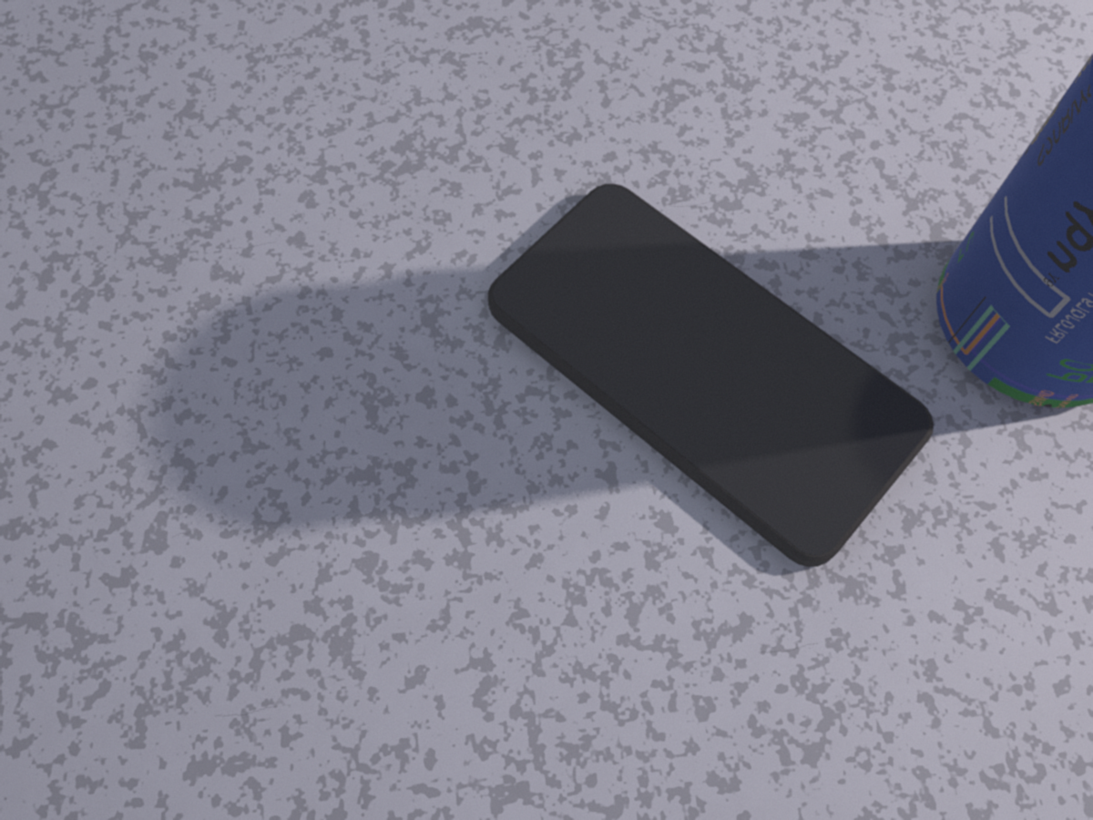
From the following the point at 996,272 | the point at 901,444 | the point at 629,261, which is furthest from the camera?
the point at 629,261

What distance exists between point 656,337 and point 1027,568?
0.139 metres

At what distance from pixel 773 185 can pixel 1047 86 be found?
0.123m

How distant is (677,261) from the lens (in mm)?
349

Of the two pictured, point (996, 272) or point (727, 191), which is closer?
point (996, 272)

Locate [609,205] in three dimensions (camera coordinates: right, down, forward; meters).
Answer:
(0.023, -0.074, 0.359)

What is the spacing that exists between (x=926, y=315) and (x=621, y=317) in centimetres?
10.9

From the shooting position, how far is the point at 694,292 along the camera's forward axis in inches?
13.55

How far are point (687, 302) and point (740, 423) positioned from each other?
0.048 m

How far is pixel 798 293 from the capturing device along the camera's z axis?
1.160 feet

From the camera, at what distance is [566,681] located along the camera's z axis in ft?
0.980

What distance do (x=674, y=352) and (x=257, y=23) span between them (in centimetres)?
22.4

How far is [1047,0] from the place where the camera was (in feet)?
1.348

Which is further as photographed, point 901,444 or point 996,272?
point 901,444

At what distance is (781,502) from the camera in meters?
0.313

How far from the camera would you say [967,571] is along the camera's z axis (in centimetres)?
31.3

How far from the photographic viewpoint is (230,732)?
0.292 metres

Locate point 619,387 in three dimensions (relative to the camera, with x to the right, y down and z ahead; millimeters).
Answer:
(24, -7, 329)

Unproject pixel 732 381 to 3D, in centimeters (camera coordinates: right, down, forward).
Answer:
(6.2, -1.0, 33.0)

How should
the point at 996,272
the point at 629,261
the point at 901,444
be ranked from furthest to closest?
1. the point at 629,261
2. the point at 901,444
3. the point at 996,272

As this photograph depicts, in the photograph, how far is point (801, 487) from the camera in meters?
0.315

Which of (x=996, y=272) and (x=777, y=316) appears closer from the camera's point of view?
(x=996, y=272)

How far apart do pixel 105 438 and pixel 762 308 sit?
0.744 feet
